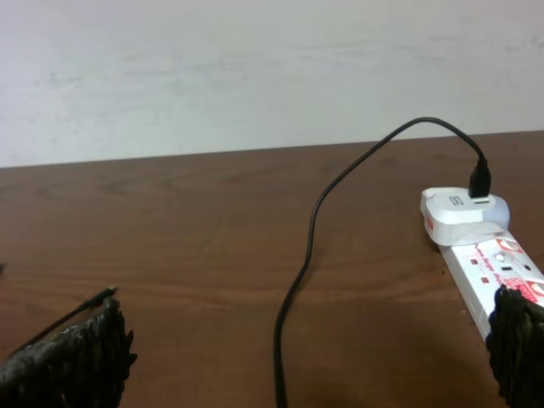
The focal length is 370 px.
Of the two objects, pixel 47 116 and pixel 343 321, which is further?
pixel 47 116

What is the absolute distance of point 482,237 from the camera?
317 mm

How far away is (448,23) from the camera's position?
507 millimetres

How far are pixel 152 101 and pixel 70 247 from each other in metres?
0.267

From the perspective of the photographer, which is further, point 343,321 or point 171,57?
point 171,57

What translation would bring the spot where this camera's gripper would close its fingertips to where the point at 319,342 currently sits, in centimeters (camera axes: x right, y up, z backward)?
(3.0, -7.5, -19.2)

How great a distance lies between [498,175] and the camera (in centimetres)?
45.5

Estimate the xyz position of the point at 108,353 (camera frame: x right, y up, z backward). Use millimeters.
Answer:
(-38, -35, -90)

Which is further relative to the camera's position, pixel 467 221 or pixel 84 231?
pixel 84 231

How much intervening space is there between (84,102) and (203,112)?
0.193 metres

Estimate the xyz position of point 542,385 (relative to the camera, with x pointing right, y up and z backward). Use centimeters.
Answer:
(5.4, -3.7, -6.9)

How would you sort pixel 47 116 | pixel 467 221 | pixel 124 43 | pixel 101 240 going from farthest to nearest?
pixel 47 116
pixel 124 43
pixel 101 240
pixel 467 221

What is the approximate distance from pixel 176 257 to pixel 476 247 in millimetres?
301

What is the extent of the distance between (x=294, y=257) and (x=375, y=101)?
329mm

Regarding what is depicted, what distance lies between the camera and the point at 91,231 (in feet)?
1.572

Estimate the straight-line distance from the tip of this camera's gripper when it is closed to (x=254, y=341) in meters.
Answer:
0.217

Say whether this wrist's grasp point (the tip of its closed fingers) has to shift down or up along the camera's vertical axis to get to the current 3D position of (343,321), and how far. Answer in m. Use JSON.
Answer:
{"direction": "down", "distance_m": 0.062}

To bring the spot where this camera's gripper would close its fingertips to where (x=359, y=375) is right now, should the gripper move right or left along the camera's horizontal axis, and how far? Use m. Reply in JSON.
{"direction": "right", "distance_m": 0.055}

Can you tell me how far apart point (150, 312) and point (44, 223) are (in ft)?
0.876

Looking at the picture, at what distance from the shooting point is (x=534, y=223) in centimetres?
36.6

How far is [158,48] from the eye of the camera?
561 mm

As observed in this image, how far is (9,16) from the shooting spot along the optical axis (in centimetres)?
55.8

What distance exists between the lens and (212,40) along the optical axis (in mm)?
548

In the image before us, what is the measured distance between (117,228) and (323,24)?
39.9 centimetres

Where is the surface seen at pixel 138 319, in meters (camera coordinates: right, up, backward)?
(-0.118, -0.103, -0.338)

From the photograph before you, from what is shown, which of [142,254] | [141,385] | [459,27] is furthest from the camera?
[459,27]

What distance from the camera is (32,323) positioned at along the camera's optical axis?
35.4 cm
